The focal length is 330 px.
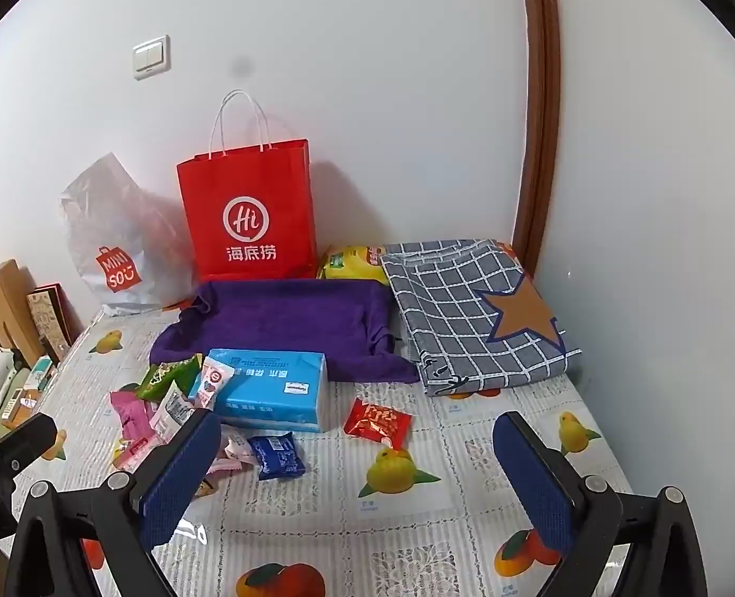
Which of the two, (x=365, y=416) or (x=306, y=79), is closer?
(x=365, y=416)

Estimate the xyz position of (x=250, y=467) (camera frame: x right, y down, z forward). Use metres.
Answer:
(-0.129, 0.186, 0.310)

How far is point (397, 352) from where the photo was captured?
47.9cm

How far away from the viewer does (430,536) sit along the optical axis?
24.7cm

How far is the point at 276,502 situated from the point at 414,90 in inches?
27.15

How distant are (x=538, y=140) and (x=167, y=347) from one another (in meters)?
0.79

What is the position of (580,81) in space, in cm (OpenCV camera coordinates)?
(40.5, -42.0, 41.6)

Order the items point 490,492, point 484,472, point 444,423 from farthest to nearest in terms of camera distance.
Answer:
point 444,423
point 484,472
point 490,492

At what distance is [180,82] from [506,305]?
752 millimetres

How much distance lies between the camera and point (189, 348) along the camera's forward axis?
1.509 ft

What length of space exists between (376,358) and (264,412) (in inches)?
6.19

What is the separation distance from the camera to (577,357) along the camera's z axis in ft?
1.39

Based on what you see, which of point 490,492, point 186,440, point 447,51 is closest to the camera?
point 186,440

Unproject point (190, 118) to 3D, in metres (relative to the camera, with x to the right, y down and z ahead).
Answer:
(-0.346, -0.366, 0.509)

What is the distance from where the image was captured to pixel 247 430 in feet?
1.15

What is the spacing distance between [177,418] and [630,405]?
2.115 feet

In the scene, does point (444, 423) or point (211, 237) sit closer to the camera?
point (444, 423)

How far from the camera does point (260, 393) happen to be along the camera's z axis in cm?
33.0

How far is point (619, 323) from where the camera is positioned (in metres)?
0.43

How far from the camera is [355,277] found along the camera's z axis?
1.948 ft

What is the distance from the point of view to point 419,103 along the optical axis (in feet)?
1.81

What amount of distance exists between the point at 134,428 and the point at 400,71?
0.71 metres

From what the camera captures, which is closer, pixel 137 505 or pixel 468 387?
pixel 137 505
